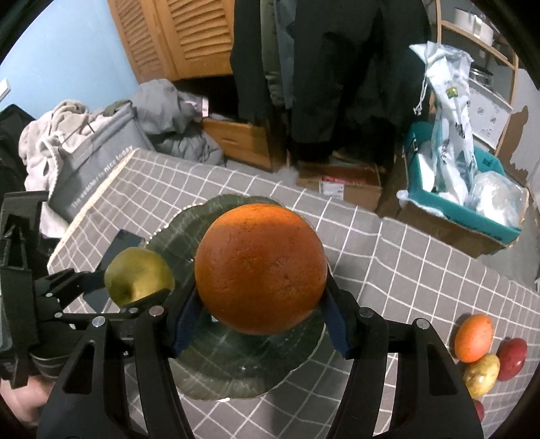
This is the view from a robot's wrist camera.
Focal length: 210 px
Which has the larger depth value, pixel (x=360, y=116) or pixel (x=133, y=285)? Answer in JSON.
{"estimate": "pixel (x=360, y=116)"}

Which has the larger depth value, pixel (x=131, y=196) or pixel (x=399, y=229)? Answer in JSON.
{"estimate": "pixel (x=131, y=196)"}

Which has the larger depth value, pixel (x=236, y=138) or pixel (x=380, y=87)? Answer in JSON.
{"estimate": "pixel (x=236, y=138)"}

Estimate how far from the lens pixel (x=249, y=103) is. (in m) Roughly is fine. Answer in JSON.
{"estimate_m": 0.50}

Measure how far pixel (x=380, y=87) and pixel (x=133, y=285) are from each other. (in m) Roughly is fine. Answer in JSON.
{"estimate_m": 0.57}

Tell me the distance between pixel (x=360, y=116) and pixel (x=399, y=229). (in m) Roughly is fine. Answer in JSON.
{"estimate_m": 0.35}

